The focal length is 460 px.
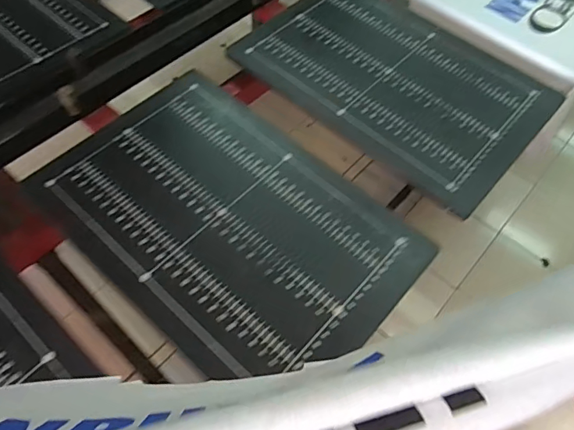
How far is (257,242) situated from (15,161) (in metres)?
0.490

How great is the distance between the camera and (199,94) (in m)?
0.911

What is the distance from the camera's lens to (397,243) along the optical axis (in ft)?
2.472

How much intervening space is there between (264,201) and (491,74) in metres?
0.590

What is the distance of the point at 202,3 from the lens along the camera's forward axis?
1062 mm

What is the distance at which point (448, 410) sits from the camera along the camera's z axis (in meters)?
0.202

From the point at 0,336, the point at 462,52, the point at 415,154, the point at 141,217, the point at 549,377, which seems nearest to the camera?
the point at 549,377

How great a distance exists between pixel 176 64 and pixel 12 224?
1.491ft

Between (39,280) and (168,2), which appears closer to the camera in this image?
(39,280)

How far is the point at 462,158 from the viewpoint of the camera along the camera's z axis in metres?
0.861

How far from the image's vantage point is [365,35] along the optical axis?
1.044m

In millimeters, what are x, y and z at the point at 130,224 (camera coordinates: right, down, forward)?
(-258, 16, 770)

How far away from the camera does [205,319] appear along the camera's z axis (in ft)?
2.261

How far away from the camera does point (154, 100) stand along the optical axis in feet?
3.000

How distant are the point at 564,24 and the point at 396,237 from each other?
2.532ft

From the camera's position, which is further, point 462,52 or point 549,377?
point 462,52

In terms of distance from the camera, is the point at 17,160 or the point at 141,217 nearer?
the point at 141,217

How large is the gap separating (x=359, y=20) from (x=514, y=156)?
1.555 feet

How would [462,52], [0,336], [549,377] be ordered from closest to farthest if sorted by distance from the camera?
[549,377] < [0,336] < [462,52]

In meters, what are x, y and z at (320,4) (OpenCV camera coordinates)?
(0.079, -0.500, 1.097)

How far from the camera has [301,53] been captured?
1006 mm

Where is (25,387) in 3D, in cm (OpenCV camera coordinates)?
(-26.5, 17.5, 47.4)

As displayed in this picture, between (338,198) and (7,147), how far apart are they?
0.603m
